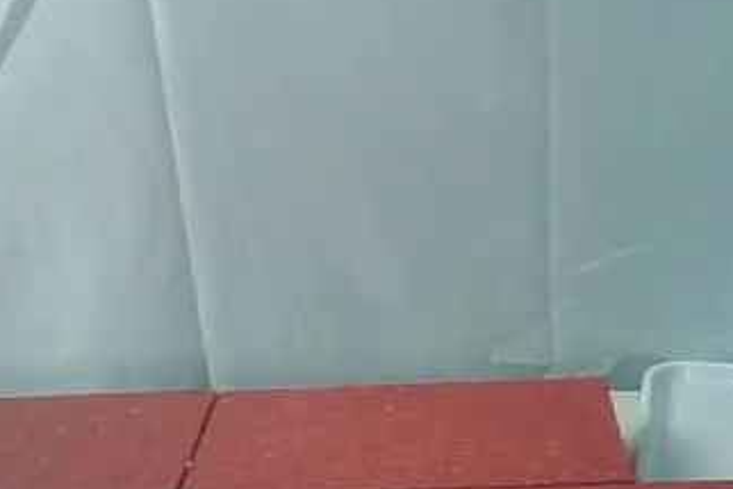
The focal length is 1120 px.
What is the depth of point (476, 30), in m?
0.701
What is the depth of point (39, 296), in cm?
78.5
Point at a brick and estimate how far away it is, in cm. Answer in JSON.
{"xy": [449, 433], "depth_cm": 63.5}
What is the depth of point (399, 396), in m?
0.675
